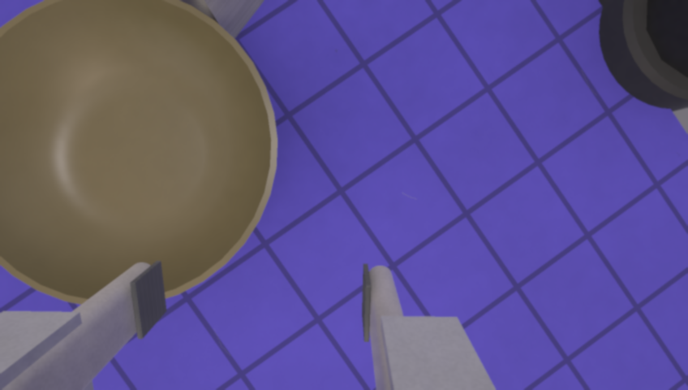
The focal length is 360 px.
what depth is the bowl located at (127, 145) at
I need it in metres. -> 0.194m
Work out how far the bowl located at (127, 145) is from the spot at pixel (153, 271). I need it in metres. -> 0.112m
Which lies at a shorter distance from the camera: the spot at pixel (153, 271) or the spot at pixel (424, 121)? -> the spot at pixel (153, 271)
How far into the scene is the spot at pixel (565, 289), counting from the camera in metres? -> 0.209m
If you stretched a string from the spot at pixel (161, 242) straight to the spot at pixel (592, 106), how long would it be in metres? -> 0.255m
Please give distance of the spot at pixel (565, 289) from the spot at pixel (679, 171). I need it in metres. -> 0.098m
